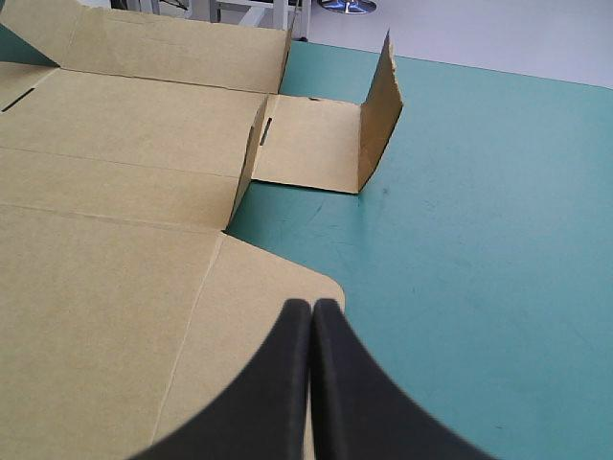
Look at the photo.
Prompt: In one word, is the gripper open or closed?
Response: Closed

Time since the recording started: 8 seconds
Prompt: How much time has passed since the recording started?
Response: 8 seconds

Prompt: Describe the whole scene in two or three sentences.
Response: A large piece of tan cardboard, cut and folded into several flaps, lies on a smooth teal surface. Some flaps lie flat while others stand up along their creases. A dark, blurry shape pokes up from the bottom edge of the photo.

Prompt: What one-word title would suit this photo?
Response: Cardboard

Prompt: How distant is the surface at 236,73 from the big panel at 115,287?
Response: Estimated: 0.340 meters.

